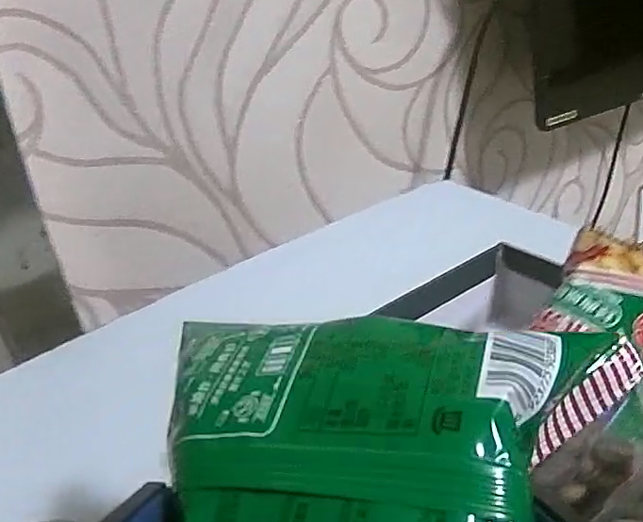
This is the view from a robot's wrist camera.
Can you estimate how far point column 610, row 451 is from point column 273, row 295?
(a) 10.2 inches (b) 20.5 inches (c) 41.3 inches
(a) 10.2 inches
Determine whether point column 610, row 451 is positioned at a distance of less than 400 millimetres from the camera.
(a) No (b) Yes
(b) Yes
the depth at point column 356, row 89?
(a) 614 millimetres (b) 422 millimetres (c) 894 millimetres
(a) 614 millimetres
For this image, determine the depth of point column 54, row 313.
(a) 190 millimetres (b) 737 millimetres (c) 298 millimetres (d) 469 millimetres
(d) 469 millimetres
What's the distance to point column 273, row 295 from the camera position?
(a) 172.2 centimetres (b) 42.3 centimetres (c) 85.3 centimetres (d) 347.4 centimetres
(b) 42.3 centimetres
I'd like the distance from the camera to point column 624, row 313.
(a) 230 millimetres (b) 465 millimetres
(a) 230 millimetres
